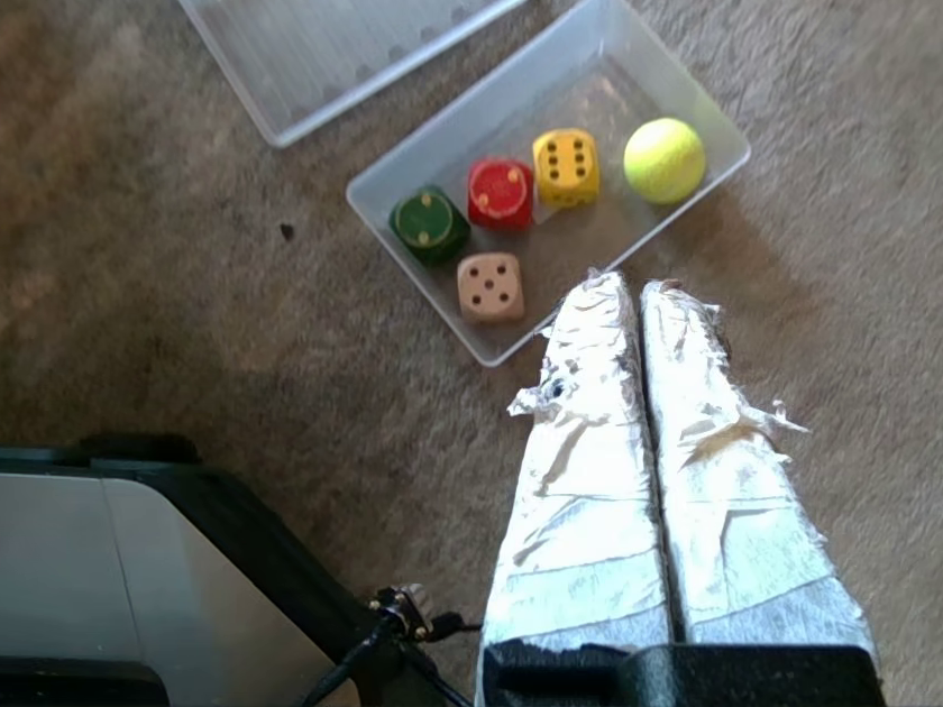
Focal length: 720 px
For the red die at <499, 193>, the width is 53 millimeters.
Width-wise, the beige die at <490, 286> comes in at 51 millimeters.
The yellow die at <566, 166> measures 52 millimeters across.
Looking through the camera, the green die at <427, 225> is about 575 millimeters away.
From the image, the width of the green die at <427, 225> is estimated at 50 millimeters.
